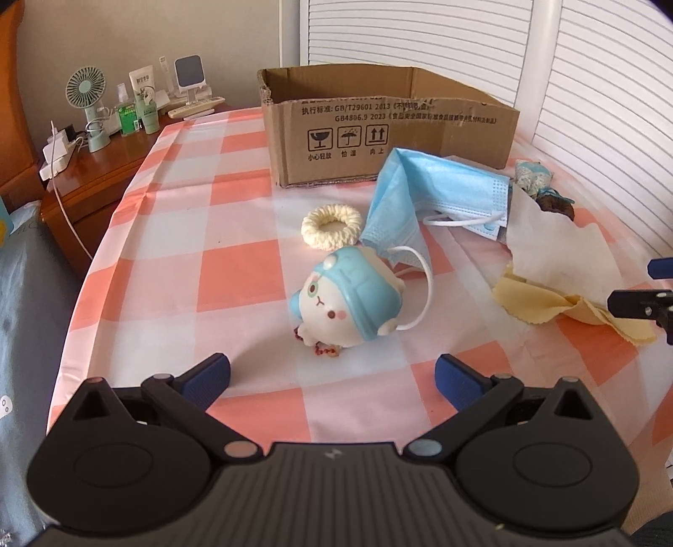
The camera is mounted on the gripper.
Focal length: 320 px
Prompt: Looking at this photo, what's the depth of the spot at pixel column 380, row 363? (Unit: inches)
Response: I'd say 6 in.

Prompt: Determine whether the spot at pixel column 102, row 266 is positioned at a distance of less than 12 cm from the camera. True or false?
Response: False

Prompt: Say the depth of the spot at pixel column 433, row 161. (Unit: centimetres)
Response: Estimated at 20 cm.

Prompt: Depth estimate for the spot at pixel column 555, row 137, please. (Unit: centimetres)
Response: Estimated at 38 cm.

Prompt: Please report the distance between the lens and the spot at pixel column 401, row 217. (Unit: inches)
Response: About 7 in from the camera.

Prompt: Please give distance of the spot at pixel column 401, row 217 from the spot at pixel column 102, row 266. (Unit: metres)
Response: It comes to 0.22 m.

